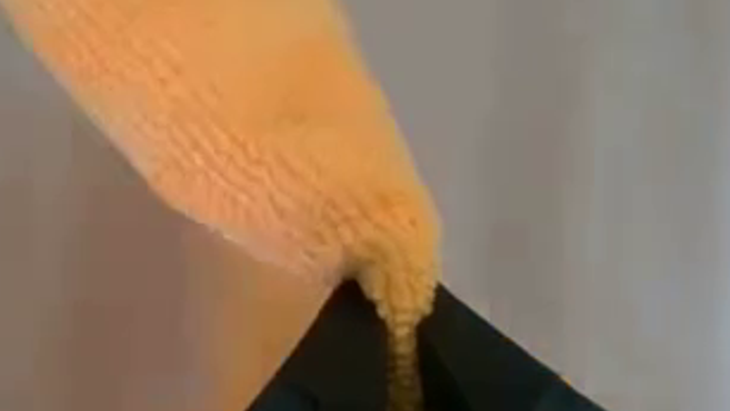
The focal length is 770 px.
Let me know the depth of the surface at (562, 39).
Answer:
31.5 centimeters.
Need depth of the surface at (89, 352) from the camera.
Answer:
The surface at (89, 352) sits about 21.3 centimeters away.
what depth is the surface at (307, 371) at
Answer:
Roughly 7.5 centimeters from the viewpoint.
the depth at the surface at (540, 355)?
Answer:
The camera is 29.3 centimeters from the surface at (540, 355).
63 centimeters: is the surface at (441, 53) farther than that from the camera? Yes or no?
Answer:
no
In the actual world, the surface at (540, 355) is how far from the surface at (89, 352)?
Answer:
Somewhere around 16.4 centimeters.
